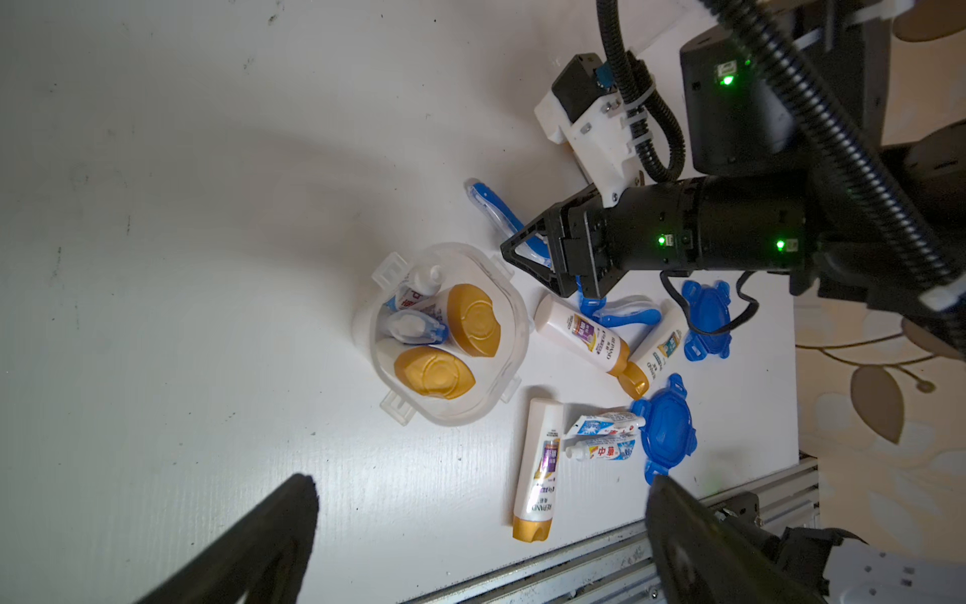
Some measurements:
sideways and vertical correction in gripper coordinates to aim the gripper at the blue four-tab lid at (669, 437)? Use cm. 23.1 centimeters right, 23.8 centimeters down
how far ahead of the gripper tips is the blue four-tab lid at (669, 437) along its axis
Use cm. 23.6 centimeters
